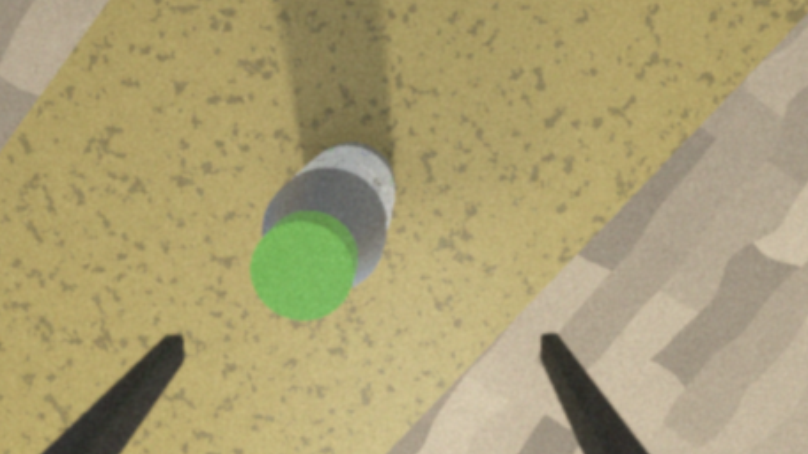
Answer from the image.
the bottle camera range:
6.5 inches.
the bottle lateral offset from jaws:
Left by 0.5 inches.
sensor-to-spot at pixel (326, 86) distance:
11.1 inches.
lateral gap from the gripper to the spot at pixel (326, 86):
Left by 1.0 inches.
